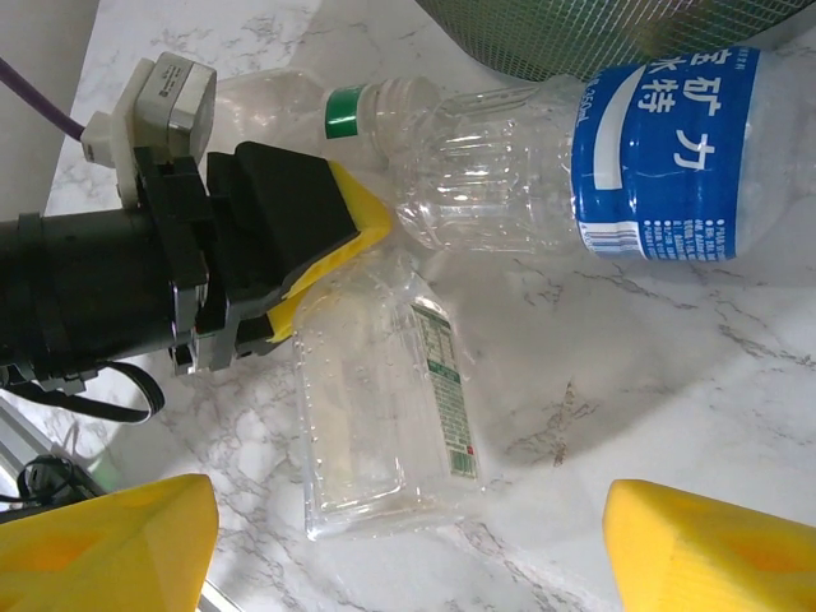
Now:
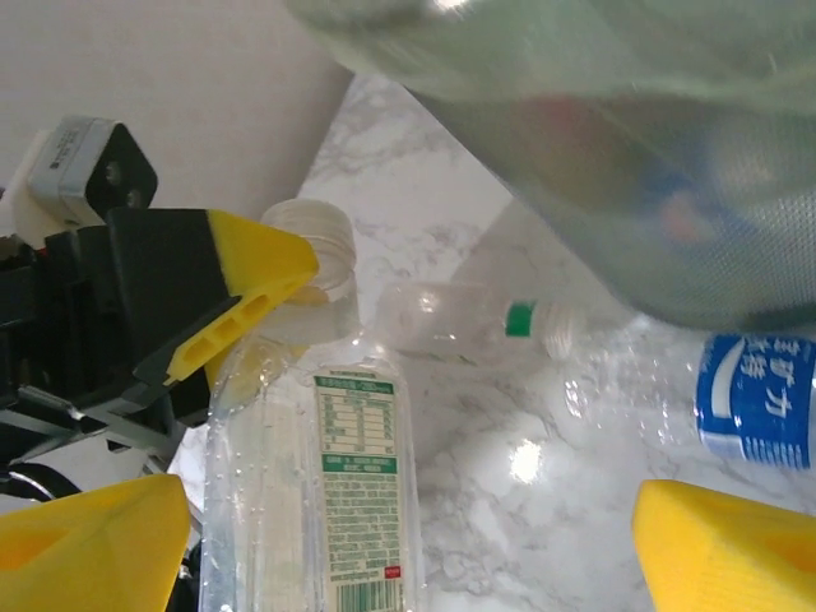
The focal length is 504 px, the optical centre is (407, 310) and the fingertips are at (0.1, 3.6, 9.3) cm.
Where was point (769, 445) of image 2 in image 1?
[678, 228]
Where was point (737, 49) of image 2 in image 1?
out of view
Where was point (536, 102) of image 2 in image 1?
out of view
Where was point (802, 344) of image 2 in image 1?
[733, 49]
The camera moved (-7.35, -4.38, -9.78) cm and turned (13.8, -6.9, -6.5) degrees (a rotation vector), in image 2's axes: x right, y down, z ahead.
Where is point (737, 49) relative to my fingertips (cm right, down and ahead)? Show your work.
Same point in image 1: out of view, so can't triangulate
Depth by eye ≈ 10.9 cm
Right of the camera = (x − centre x) × depth ÷ focal length = (737 − 407) × 10.9 ÷ 504 = 7.1 cm
Down from the camera = (y − centre y) × depth ÷ focal length = (49 − 310) × 10.9 ÷ 504 = -5.6 cm
Offset = (right, down, depth) − fingertips = (7.1, -5.6, 10.9) − (0.1, 3.6, 9.3) = (7.0, -9.2, 1.6) cm
If I closed now, would that point be between the fingertips? no
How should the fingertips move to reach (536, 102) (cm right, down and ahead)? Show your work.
Same point in image 1: out of view, so can't triangulate
Depth by eye ≈ 14.9 cm
Right of the camera = (x − centre x) × depth ÷ focal length = (536 − 407) × 14.9 ÷ 504 = 3.8 cm
Down from the camera = (y − centre y) × depth ÷ focal length = (102 − 310) × 14.9 ÷ 504 = -6.1 cm
Offset = (right, down, depth) − fingertips = (3.8, -6.1, 14.9) − (0.1, 3.6, 9.3) = (3.7, -9.7, 5.6) cm
If I closed now, would that point be between the fingertips? no
